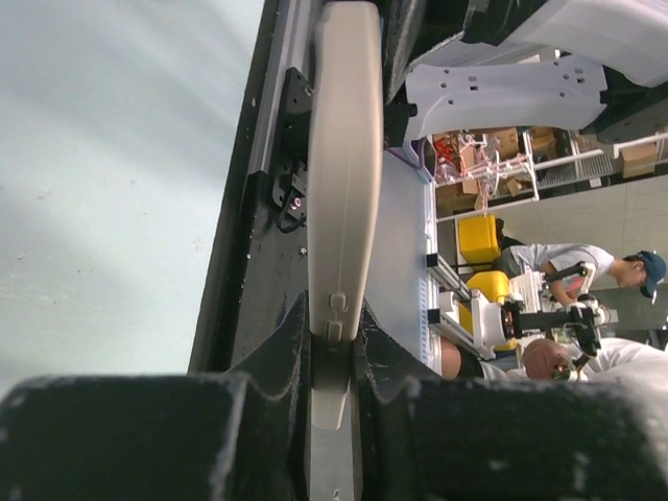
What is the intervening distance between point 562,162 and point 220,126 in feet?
13.76

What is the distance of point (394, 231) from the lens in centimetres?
73.5

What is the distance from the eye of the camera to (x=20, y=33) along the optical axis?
25.2 cm

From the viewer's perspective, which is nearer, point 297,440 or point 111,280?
point 297,440

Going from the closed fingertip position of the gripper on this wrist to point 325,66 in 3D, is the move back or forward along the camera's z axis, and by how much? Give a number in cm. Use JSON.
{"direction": "back", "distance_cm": 7.2}

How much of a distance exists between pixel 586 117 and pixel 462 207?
3625 mm

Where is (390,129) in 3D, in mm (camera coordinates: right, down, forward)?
(53, -124, 406)

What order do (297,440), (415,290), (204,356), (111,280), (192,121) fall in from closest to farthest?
(297,440) < (111,280) < (204,356) < (192,121) < (415,290)

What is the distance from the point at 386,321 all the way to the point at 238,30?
17.71 inches

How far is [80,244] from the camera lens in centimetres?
26.3

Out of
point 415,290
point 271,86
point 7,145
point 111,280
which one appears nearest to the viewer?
point 7,145

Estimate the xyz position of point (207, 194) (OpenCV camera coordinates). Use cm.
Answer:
(-11.8, -5.3, 36.6)

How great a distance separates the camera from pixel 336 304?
0.299 ft

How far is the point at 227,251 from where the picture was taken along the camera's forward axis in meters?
0.38

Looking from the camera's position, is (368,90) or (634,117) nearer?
(368,90)

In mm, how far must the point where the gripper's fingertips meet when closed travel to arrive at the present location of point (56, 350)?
194

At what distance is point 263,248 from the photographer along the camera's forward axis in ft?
1.37

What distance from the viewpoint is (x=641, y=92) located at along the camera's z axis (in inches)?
14.53

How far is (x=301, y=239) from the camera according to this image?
470mm

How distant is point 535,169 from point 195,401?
4.36 m

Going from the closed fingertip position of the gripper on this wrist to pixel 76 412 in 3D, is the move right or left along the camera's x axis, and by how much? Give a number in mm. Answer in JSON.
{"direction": "left", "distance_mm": 19}

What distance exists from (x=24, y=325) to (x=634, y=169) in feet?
14.78

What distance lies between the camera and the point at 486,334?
95.6cm

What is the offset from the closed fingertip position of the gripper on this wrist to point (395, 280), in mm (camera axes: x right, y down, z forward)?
(101, 28, 556)

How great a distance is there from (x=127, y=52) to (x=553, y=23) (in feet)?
1.05

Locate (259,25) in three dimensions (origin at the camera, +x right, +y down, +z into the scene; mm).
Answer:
(-93, -272, 482)

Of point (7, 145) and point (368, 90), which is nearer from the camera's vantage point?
point (368, 90)
